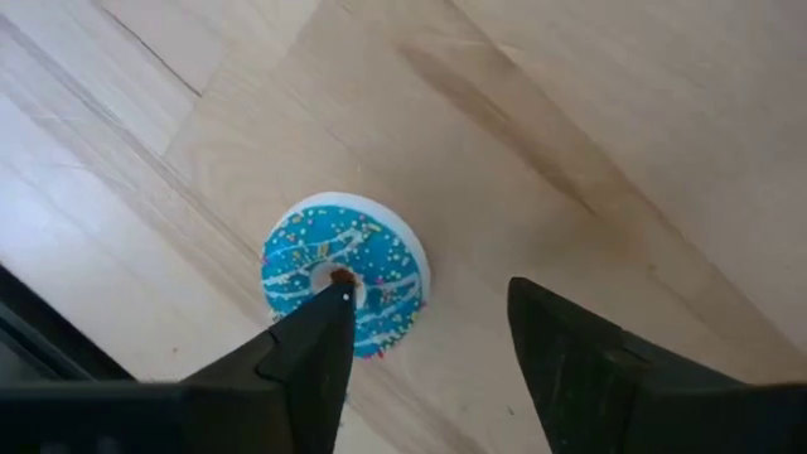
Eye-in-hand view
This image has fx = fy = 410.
Need the left-right offset of the blue sprinkled donut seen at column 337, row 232 wrt the fingertips. Answer in mm. Count right as positive. -> -27
Looking at the wrist feed, should the fingers be moved up or down to point at the blue sprinkled donut? -> up
